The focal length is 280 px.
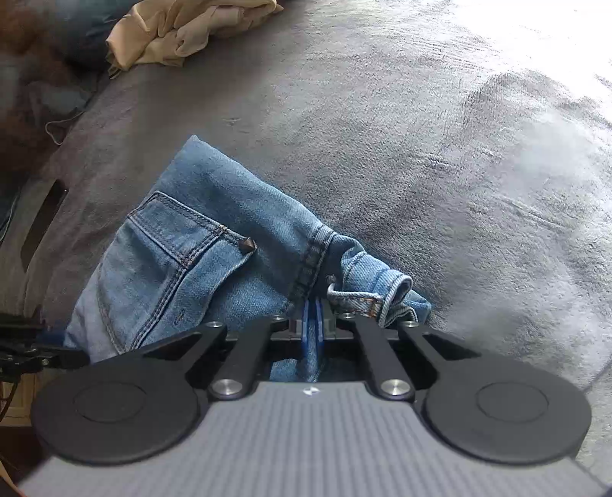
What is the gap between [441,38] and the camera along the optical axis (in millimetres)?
231

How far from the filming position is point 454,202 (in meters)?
0.177

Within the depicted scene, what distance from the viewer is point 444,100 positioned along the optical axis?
0.667ft

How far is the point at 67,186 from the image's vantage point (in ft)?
1.016

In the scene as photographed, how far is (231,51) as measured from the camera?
0.297 meters

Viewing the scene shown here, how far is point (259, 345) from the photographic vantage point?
0.077 meters

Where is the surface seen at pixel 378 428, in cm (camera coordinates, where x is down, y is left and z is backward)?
(3.6, -1.3, -4.6)

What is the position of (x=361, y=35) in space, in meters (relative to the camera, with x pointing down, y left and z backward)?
(-0.229, -0.056, -0.253)

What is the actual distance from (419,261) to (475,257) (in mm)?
39

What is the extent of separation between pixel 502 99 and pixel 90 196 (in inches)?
18.39

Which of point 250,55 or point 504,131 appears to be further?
point 250,55

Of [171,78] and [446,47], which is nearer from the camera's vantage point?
[446,47]

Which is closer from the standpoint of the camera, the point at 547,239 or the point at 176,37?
the point at 547,239

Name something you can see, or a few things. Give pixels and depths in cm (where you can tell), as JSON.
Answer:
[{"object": "crumpled beige garment", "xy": [184, 30], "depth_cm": 27.7}, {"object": "jeans", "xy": [199, 245]}]

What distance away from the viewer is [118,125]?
314mm

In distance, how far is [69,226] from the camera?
0.911 ft

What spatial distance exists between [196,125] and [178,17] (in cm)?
21.7

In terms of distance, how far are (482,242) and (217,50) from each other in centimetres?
37.7
